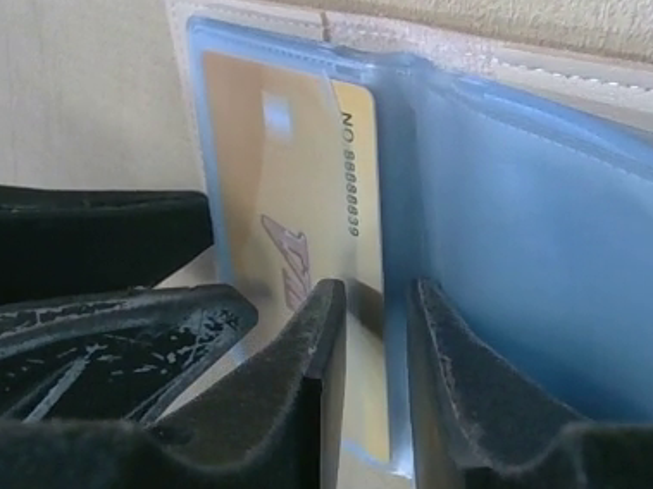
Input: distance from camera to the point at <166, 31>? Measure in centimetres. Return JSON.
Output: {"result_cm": 20.0}
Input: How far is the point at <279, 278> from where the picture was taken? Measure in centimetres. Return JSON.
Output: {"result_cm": 17.7}
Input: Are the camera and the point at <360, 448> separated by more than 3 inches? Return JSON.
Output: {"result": true}
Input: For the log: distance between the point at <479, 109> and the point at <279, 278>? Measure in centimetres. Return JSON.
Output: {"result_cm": 7.1}
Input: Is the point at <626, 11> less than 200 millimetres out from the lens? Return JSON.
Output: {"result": true}
